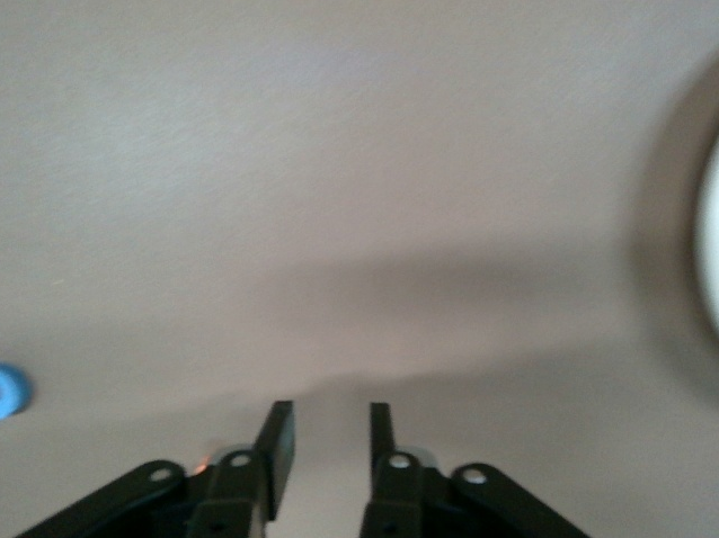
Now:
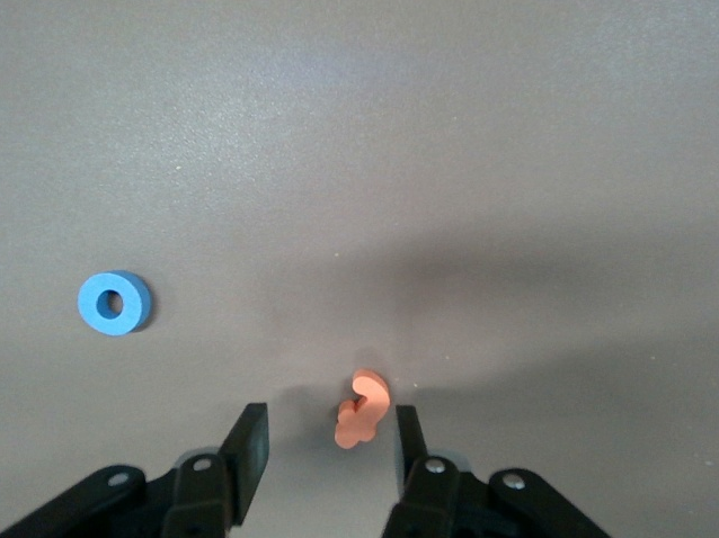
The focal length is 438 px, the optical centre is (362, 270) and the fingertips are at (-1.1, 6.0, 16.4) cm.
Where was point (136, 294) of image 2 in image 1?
[8, 385]
